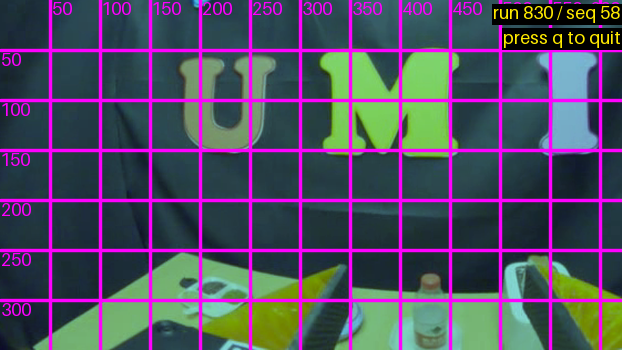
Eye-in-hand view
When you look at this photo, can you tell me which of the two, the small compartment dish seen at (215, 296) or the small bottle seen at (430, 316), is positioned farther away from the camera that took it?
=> The small compartment dish is further away.
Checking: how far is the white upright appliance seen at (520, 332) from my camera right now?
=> Roughly 44.2 cm.
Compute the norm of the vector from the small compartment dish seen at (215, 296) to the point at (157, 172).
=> I get 52.1 cm.
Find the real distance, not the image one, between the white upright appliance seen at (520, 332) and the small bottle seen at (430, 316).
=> They're about 14.9 cm apart.
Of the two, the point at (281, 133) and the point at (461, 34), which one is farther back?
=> My answer is the point at (281, 133).
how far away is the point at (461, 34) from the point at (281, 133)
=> It's about 55.5 cm.
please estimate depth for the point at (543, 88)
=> It's 69.2 cm away.
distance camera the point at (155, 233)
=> Around 120.8 cm.
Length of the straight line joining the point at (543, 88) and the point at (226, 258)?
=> I'd say 108.7 cm.
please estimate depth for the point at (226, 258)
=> Approximately 112.1 cm.
